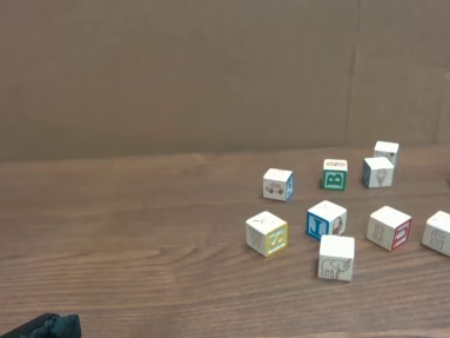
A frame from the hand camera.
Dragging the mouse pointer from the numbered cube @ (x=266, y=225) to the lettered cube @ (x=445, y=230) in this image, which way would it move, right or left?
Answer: Right.
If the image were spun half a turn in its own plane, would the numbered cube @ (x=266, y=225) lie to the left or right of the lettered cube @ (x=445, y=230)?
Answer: Right.
